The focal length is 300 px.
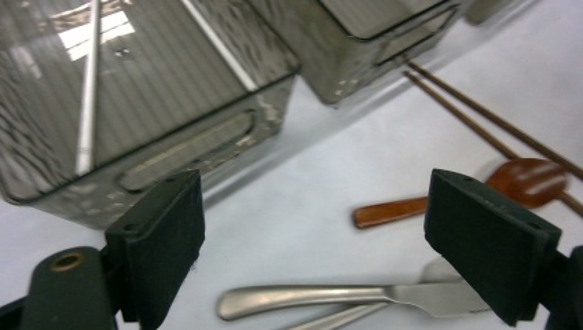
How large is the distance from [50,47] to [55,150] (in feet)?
0.30

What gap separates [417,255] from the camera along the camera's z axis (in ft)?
0.71

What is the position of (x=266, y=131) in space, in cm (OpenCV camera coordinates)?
(-1.7, -2.4, 21.6)

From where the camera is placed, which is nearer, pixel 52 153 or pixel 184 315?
pixel 184 315

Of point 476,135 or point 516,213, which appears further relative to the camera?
point 476,135

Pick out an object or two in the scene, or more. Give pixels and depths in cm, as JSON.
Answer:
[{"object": "metal knife handle", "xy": [310, 297], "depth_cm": 19.2}]

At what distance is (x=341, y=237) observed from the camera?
213mm

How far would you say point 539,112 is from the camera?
0.28 metres

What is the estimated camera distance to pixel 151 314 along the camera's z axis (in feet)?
0.23

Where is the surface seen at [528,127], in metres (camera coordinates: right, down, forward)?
(0.222, -0.035, 0.274)

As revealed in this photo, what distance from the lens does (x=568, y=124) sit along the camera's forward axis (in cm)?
28.2

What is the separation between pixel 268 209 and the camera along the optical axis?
0.21 metres

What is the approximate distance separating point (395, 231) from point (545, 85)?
232 millimetres

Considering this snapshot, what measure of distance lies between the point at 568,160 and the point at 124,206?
36.3 centimetres

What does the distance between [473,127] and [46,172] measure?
32.5 cm

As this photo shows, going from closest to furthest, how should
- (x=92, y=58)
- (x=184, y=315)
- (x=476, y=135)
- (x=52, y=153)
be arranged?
(x=184, y=315)
(x=52, y=153)
(x=92, y=58)
(x=476, y=135)

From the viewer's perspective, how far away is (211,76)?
0.24 meters

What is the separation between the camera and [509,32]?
31.7cm
